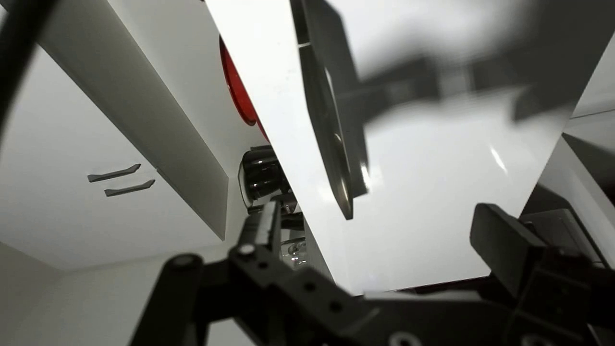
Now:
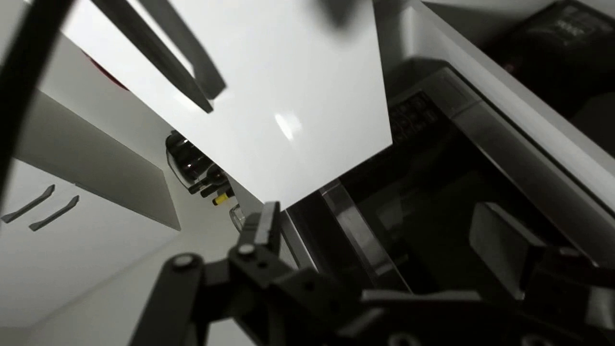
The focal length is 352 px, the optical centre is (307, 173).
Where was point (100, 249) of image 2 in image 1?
[150, 230]
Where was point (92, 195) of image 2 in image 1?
[165, 184]
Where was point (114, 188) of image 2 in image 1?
[185, 183]
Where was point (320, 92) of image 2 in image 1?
[449, 214]
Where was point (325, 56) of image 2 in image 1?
[472, 188]
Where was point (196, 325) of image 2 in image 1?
on the gripper
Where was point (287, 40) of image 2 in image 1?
[447, 167]
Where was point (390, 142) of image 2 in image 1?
[486, 270]
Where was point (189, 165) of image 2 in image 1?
[255, 185]
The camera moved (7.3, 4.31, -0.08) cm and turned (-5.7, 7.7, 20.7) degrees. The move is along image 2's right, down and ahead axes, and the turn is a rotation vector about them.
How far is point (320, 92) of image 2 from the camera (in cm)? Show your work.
Same point in image 1: (449, 214)
Lens distortion: small
Without the rotation = (449, 214) rotated by (5.7, -7.7, -20.7) degrees = (396, 136)
Disparity in x = 396 − 320 = 76 px
Pixels from centre = 396 − 307 = 89 px
Depth = (focal length × move right − pixels from centre × move ahead) ÷ disparity = (352 × 7.3 − 89 × (-0.08)) ÷ 76 = (2569.6 − (-7.12)) ÷ 76 = 2576.72 ÷ 76 = 33.9 cm
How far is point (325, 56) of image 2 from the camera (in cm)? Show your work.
Same point in image 1: (472, 188)
Lens distortion: small
Without the rotation = (472, 188) rotated by (5.7, -7.7, -20.7) degrees = (408, 105)
Disparity in x = 408 − 325 = 83 px
Pixels from centre = 408 − 307 = 101 px
Depth = (focal length × move right − pixels from centre × move ahead) ÷ disparity = (352 × 7.3 − 101 × (-0.08)) ÷ 83 = (2569.6 − (-8.08)) ÷ 83 = 2577.68 ÷ 83 = 31.1 cm
